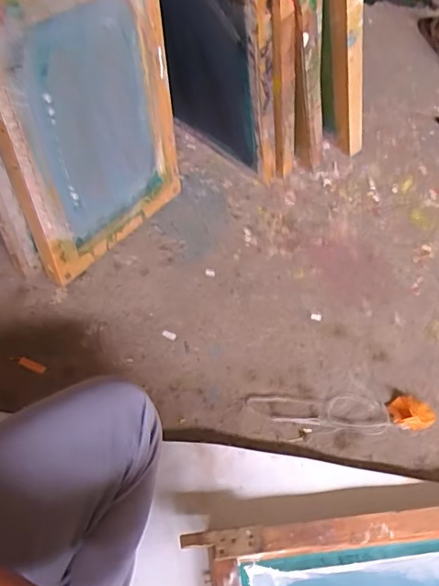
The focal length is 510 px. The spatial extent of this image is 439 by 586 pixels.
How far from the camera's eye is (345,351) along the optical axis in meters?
0.912

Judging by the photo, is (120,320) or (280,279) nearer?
(120,320)

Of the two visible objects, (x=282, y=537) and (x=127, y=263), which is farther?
(x=127, y=263)

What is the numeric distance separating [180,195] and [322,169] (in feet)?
1.104

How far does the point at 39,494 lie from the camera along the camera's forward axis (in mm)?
543

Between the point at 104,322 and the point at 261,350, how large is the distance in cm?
28.1

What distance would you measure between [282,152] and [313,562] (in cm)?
78.1

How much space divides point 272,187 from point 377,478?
65.5 centimetres

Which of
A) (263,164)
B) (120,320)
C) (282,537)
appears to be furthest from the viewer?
(263,164)

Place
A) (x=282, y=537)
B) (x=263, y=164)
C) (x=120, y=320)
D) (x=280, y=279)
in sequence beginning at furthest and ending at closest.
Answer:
(x=263, y=164) > (x=280, y=279) > (x=120, y=320) > (x=282, y=537)

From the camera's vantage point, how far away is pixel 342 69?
106.3 centimetres

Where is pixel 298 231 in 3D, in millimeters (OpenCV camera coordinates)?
(164, -123, 1076)

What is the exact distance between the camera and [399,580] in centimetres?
67.2

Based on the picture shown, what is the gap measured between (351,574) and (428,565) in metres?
0.113

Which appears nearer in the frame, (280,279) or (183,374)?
(183,374)

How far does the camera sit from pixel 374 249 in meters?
1.079

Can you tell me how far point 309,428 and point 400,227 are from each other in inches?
21.54

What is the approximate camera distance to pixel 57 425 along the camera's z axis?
1.885 feet

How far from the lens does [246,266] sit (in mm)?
1016

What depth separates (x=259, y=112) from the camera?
100.3 centimetres

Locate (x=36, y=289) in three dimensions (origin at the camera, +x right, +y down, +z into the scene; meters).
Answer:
(-0.331, -0.004, 0.922)

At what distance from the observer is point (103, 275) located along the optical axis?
37.32 inches

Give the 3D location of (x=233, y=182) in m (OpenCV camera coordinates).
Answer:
(0.030, -0.232, 1.115)
